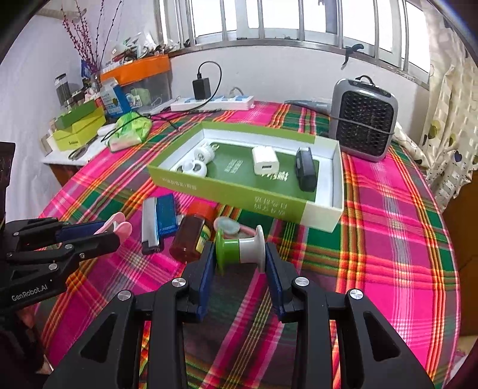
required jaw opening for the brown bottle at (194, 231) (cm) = 2.9
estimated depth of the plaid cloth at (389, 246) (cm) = 15.0
